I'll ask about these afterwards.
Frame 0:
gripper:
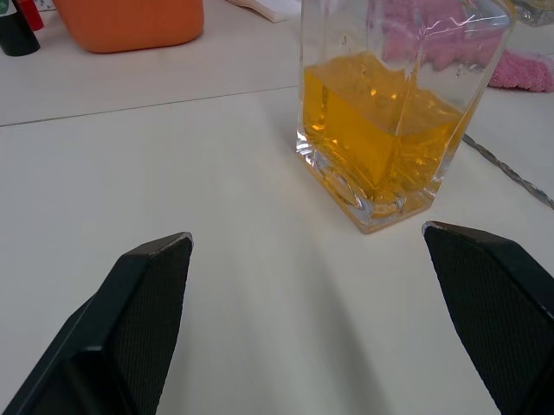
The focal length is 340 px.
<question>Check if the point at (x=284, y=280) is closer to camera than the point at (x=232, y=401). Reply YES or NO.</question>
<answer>NO</answer>
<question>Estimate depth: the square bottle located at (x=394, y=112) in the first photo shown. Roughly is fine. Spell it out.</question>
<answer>sixteen centimetres</answer>
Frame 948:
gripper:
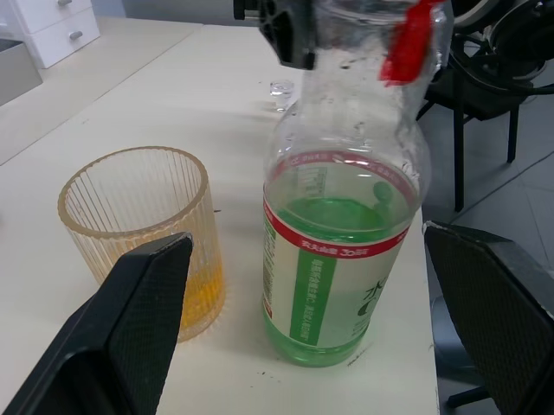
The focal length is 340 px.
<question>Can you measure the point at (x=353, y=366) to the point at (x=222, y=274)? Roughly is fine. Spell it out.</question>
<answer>nine centimetres</answer>
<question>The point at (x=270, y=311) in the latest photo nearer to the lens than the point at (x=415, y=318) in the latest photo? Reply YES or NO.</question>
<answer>YES</answer>
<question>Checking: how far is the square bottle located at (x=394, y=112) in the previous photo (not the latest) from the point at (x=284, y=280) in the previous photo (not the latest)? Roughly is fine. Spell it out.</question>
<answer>ten centimetres</answer>
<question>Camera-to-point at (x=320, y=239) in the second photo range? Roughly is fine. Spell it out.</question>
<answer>twelve centimetres</answer>
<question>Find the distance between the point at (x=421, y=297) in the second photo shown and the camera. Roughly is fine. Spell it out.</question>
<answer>twenty-two centimetres</answer>
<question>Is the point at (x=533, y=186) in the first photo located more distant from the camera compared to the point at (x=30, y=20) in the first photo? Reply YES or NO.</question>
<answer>NO</answer>
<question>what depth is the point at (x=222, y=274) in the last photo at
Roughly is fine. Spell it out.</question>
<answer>twenty-one centimetres</answer>
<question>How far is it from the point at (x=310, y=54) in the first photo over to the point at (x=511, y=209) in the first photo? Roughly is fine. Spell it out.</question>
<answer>sixteen centimetres</answer>
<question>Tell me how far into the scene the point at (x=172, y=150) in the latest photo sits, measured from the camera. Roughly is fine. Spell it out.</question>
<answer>nineteen centimetres</answer>
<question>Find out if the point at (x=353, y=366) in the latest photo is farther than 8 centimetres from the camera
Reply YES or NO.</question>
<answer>YES</answer>
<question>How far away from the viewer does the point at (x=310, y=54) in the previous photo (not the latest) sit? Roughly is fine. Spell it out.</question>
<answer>twenty centimetres</answer>
